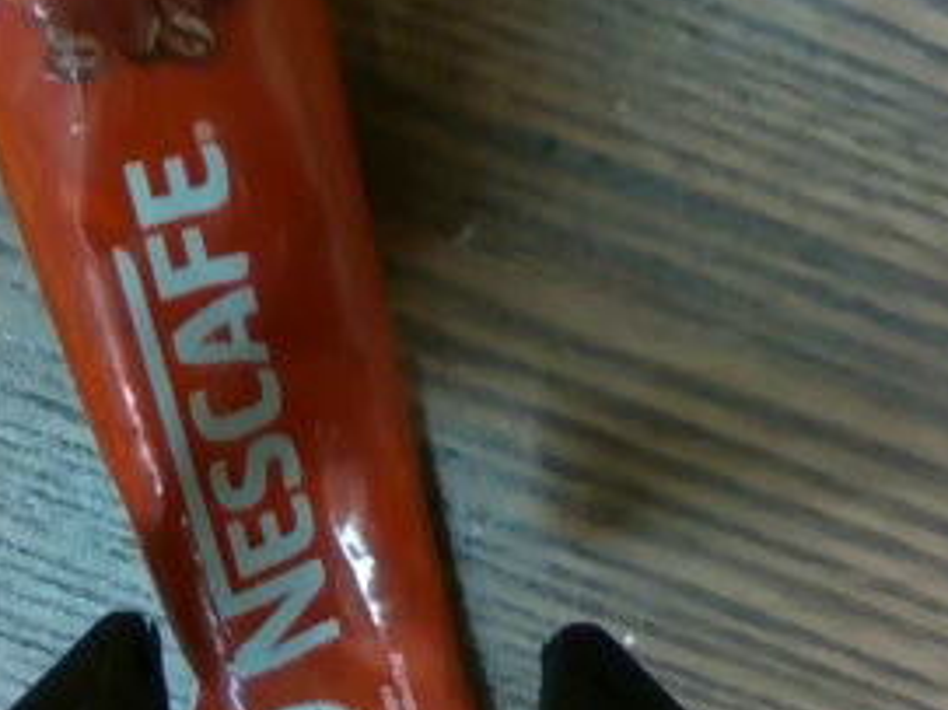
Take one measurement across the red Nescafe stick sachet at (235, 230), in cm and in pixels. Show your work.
Actual size ≈ 2.7 cm
Endpoints: (43, 287), (361, 193)
Size in the image = sqrt((361 - 43)^2 + (287 - 193)^2) = 332 px
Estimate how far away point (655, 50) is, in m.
0.09
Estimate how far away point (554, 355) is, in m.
0.10
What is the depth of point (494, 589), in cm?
11.1
